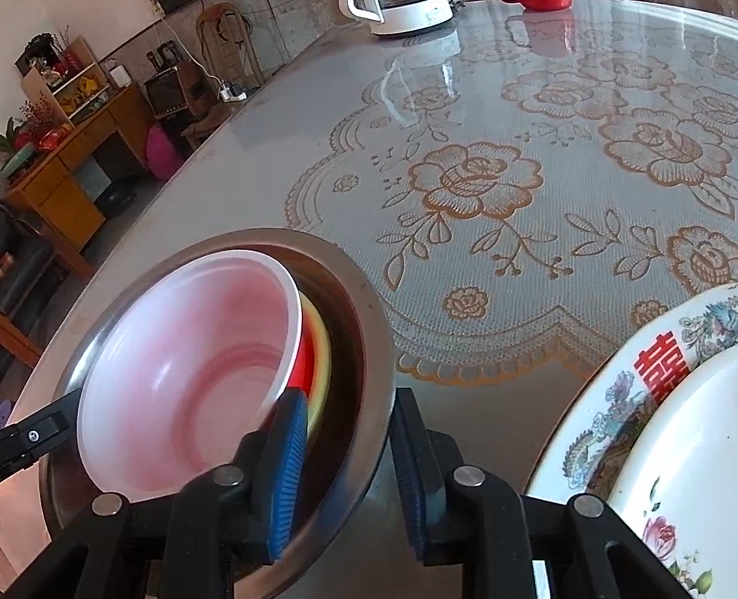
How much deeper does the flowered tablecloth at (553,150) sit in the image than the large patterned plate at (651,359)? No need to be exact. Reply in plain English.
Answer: 14 centimeters behind.
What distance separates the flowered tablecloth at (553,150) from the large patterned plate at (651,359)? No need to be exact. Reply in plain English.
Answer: roughly 19 centimeters
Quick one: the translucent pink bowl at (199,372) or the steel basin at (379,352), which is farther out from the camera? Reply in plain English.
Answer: the translucent pink bowl
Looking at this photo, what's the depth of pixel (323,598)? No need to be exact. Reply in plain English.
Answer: Pixel (323,598) sits about 12 centimeters away.
